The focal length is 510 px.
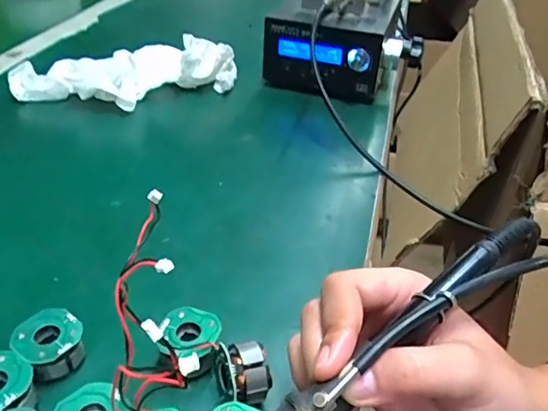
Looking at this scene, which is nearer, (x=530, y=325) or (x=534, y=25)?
(x=530, y=325)

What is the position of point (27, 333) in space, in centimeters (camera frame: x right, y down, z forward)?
(-12.1, 6.3, 25.2)

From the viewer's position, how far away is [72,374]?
25.8cm

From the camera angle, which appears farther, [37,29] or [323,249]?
[37,29]

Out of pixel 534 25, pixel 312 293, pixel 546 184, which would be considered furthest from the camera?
pixel 534 25

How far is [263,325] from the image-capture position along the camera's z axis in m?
0.291

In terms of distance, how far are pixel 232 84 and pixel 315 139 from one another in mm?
127

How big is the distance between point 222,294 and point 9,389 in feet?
0.399

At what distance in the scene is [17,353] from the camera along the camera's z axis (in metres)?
0.243

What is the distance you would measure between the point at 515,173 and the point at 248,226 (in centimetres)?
29.9

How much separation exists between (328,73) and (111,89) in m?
0.214

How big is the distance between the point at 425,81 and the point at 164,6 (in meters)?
0.452

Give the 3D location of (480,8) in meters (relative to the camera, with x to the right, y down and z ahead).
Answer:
(0.305, -0.291, 0.760)

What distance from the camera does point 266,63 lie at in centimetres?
54.6

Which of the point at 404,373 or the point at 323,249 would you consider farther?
the point at 323,249

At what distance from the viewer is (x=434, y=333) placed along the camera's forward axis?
0.211 meters

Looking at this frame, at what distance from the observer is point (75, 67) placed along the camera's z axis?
1.610 ft

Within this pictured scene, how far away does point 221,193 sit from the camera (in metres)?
0.388

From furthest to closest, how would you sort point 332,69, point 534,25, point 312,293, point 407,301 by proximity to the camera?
point 534,25, point 332,69, point 312,293, point 407,301

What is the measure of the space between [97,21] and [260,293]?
1.690 feet

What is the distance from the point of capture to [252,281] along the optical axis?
12.60 inches

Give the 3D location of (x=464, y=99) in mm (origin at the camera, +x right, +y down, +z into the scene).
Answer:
(259, -144, 699)

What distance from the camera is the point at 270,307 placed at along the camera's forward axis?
0.995 feet
